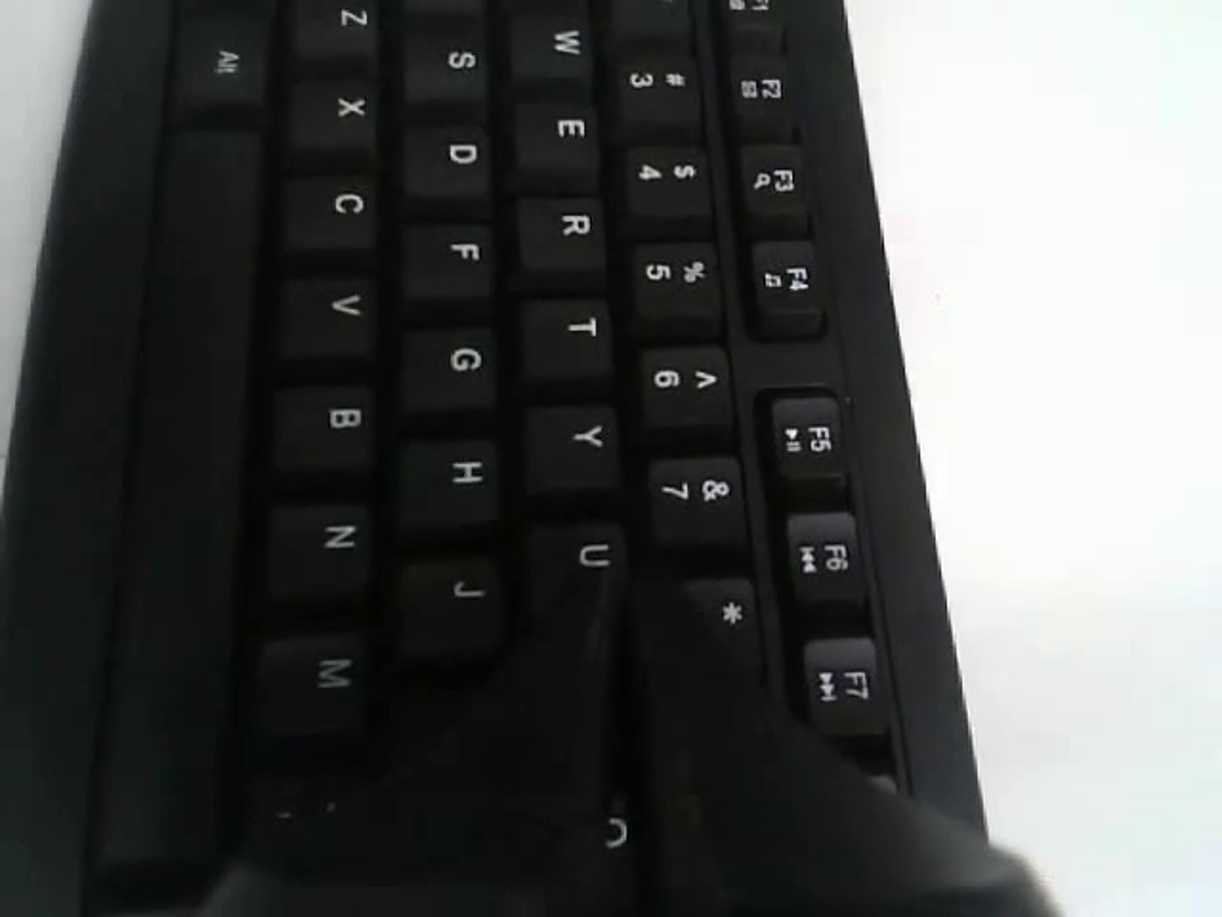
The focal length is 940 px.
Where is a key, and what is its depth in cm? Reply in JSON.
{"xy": [697, 507], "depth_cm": 14.4}
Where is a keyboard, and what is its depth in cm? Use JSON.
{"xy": [451, 310], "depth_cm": 15.3}
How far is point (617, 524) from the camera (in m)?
0.143
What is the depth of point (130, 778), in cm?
12.8
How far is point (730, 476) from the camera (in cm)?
14.6
